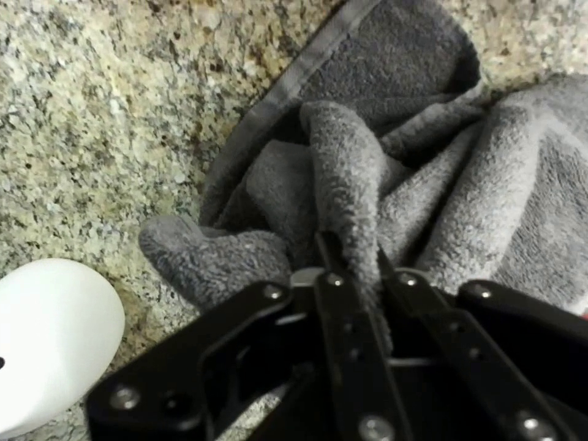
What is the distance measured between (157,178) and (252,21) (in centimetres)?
14.6

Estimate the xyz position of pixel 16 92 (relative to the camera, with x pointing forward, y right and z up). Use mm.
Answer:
(348, -223, 103)

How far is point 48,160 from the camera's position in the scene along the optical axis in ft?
1.21

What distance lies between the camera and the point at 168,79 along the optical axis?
0.34 metres

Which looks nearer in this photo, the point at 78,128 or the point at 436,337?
the point at 436,337

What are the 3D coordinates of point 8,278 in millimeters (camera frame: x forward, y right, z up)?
(368, -243, -49)

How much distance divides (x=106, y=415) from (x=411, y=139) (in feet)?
0.89

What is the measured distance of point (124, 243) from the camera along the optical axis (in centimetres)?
39.8

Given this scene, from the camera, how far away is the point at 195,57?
33.0 cm

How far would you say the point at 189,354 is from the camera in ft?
0.31

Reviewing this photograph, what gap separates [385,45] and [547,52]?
10.9cm

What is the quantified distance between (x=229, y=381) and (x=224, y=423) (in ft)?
0.03

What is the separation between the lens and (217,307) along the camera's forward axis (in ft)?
0.38

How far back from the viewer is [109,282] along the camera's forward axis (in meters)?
0.41

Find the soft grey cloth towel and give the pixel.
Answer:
[491, 184]

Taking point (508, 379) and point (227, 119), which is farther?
point (227, 119)

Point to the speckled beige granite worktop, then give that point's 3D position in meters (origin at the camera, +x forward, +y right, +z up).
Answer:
(57, 153), at (0.367, -0.199, 0.056)

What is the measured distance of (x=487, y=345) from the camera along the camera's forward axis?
0.10 meters

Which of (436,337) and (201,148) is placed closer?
(436,337)
